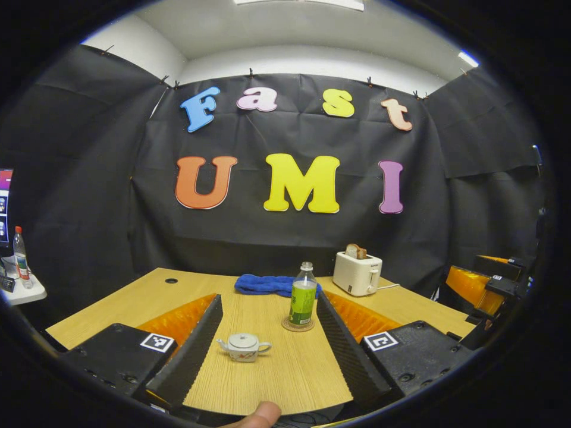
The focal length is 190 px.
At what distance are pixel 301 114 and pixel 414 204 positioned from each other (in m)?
0.771

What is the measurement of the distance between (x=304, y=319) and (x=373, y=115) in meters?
1.098

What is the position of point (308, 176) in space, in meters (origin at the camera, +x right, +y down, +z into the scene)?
(0.105, -0.189, 0.821)

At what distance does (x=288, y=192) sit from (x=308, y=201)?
100 millimetres

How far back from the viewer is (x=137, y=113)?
67.4 cm

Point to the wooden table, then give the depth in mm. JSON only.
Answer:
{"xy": [143, 300], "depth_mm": 399}

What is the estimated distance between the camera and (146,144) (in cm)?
76.4

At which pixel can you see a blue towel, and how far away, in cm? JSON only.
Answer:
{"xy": [271, 283], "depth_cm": 64.9}

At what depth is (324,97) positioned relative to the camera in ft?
2.795

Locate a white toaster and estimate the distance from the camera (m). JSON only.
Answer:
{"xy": [357, 273], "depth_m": 0.594}

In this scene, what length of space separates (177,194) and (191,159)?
216 mm

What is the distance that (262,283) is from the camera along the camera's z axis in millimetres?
656

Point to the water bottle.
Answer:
[302, 297]

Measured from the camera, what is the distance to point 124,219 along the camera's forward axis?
68.2 centimetres

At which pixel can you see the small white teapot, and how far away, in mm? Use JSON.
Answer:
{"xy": [244, 346], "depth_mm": 240}

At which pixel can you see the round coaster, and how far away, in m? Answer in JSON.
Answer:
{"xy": [298, 324], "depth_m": 0.395}

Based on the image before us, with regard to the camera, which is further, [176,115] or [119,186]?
[176,115]

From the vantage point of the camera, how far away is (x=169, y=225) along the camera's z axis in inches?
29.72

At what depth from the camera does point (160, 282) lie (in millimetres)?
572

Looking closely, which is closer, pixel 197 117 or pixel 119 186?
pixel 119 186

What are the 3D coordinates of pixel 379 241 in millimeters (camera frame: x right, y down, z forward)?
(442, 140, 809)

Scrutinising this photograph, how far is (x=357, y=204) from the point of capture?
811mm
